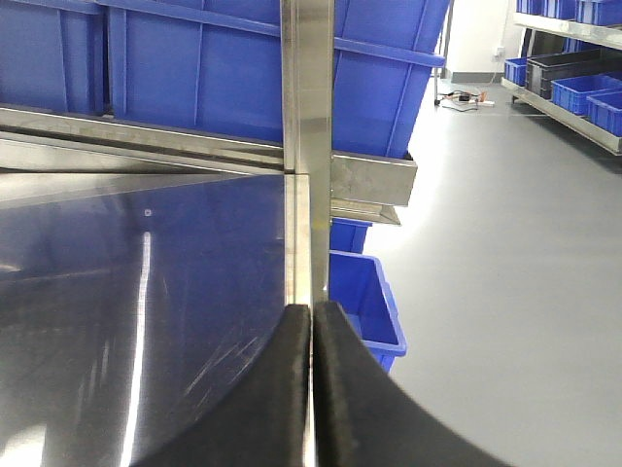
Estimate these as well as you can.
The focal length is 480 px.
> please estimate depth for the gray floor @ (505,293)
Around 176.9 centimetres
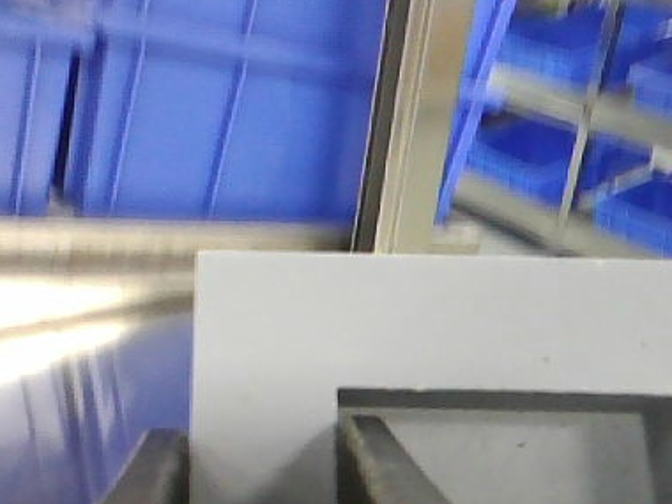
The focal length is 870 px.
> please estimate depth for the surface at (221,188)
Around 79.3 centimetres
